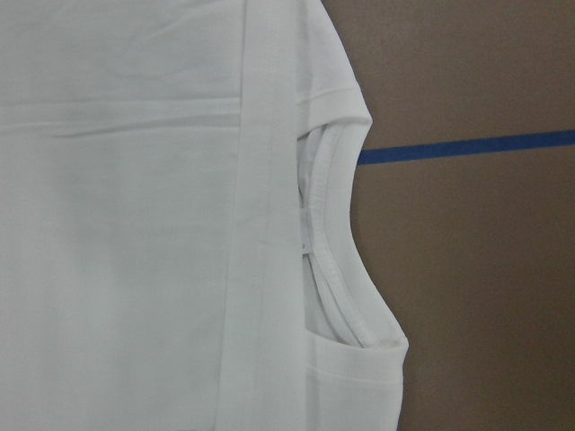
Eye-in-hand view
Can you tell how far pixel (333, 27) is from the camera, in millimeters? Looks like 282 millimeters.
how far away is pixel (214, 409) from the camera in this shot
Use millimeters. I'd estimate 260 millimeters.
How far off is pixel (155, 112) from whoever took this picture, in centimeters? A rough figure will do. Somewhere near 28 centimeters.
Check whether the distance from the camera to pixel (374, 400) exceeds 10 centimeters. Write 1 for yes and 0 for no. 1
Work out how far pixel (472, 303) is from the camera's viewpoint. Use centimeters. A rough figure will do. Around 27 centimeters.
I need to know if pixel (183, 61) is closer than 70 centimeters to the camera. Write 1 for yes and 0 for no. 1
